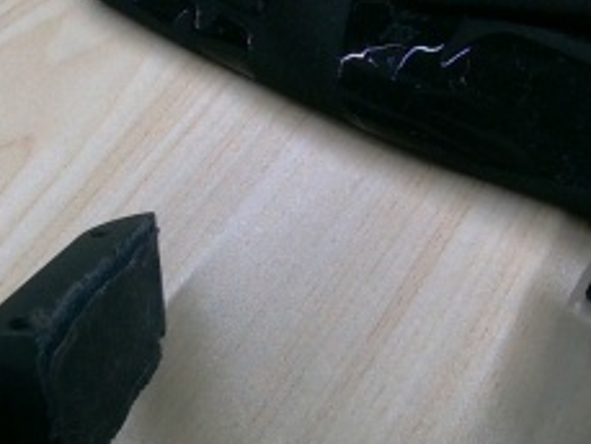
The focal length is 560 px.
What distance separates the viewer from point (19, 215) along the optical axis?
119 millimetres

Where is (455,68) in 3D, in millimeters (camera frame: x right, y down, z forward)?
(30, -29, 103)

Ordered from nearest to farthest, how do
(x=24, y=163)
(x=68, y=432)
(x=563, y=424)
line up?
(x=68, y=432)
(x=563, y=424)
(x=24, y=163)

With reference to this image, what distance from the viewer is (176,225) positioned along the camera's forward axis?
116mm

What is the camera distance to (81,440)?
6.8cm

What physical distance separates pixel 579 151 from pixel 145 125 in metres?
0.090

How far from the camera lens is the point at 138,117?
0.129 meters

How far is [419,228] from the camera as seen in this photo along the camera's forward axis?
0.369ft

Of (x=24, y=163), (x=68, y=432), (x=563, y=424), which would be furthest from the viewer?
(x=24, y=163)

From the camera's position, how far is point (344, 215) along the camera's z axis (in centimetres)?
11.5

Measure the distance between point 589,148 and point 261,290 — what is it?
65mm

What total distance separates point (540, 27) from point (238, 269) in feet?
0.255

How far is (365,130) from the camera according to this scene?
0.122m

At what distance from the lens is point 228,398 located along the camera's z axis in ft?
0.328

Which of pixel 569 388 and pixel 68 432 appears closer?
pixel 68 432

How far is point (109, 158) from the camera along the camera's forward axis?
4.88 inches

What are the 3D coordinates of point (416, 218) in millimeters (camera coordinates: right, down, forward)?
(25, -1, 114)

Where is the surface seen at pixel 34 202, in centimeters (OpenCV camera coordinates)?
(-5.4, -0.4, 12.0)

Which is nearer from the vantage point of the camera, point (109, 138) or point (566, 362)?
point (566, 362)

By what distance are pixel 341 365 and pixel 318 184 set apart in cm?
3.8

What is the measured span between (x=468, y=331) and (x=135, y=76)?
94 millimetres
